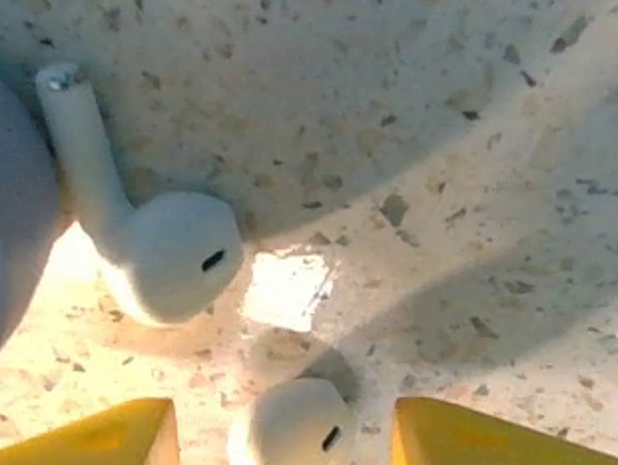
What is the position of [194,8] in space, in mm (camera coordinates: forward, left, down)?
(85, 13, -25)

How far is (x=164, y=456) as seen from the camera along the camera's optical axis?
0.086 meters

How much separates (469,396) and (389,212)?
0.098 feet

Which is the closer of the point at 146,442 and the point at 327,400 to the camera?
the point at 146,442

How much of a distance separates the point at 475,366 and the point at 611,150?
3.3 cm

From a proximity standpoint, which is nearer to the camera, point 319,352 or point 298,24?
point 298,24

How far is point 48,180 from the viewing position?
0.288 ft

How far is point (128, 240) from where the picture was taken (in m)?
0.088

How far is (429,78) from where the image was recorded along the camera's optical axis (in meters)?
0.088

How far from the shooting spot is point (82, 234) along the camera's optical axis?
9.8 centimetres

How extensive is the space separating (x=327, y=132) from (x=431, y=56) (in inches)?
0.58

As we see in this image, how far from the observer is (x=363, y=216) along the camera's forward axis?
0.096 m

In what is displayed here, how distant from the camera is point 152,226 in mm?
88

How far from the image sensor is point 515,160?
0.093 meters

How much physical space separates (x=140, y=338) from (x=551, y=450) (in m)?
0.053

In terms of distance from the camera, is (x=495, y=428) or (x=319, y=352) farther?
(x=319, y=352)

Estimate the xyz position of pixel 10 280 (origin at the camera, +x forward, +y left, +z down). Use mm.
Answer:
(76, 29, 5)

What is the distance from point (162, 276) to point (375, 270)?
1.07 inches

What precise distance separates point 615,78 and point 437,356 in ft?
0.137

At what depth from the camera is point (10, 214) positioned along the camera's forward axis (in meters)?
0.076

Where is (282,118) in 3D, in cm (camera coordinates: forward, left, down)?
(9.1, 0.3, -1.3)
